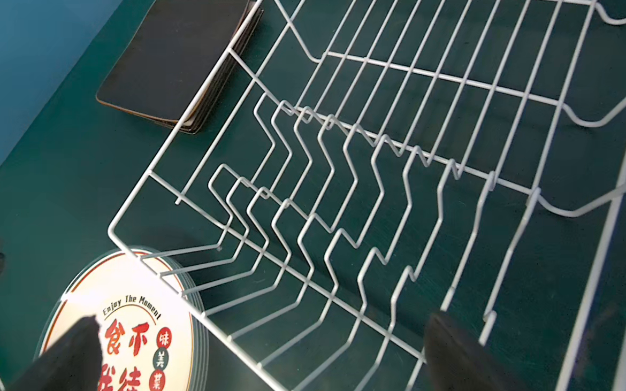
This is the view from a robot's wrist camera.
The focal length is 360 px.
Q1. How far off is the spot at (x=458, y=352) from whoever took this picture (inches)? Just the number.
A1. 3.7

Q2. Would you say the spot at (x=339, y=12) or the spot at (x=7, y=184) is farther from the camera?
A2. spot at (x=7, y=184)

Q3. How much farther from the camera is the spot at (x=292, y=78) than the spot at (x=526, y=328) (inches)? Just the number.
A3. 4.6

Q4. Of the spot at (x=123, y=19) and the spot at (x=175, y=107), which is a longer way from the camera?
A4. spot at (x=123, y=19)

